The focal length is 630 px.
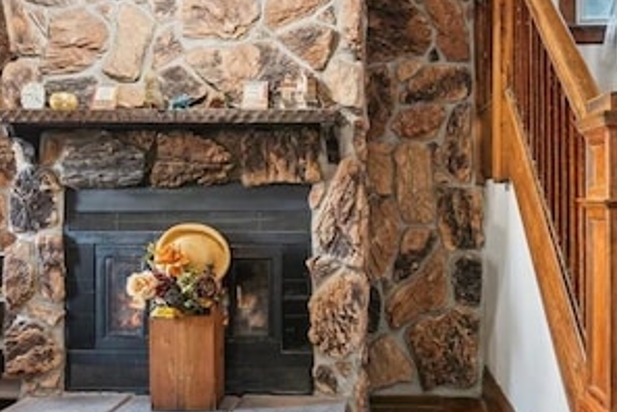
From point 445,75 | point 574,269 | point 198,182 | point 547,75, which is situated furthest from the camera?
point 445,75

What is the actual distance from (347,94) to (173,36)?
0.92 meters

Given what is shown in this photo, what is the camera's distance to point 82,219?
127 inches

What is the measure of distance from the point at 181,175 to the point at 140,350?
89 centimetres

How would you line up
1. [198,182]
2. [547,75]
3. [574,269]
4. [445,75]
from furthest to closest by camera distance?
[445,75], [198,182], [547,75], [574,269]

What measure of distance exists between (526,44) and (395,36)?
3.88 feet

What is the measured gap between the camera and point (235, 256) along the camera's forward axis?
124 inches

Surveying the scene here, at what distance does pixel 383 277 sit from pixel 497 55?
143 centimetres

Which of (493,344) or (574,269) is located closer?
(574,269)

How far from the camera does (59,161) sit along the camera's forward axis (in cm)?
319

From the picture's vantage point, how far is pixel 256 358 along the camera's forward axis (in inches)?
124

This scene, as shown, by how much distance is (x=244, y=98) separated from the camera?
9.94ft

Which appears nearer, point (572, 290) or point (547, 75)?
point (572, 290)

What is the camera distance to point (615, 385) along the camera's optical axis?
57.9 inches

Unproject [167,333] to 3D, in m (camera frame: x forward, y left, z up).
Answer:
(2.82, 0.61, -0.56)

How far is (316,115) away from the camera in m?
2.87

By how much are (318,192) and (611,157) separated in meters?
1.76

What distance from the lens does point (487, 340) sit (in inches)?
142

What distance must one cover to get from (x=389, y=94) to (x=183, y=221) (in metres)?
1.43

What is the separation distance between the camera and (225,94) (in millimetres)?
3132

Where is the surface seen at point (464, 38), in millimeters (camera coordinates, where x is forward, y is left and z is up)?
(3702, -932, 992)

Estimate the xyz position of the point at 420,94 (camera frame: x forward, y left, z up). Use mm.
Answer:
(3717, -673, 659)
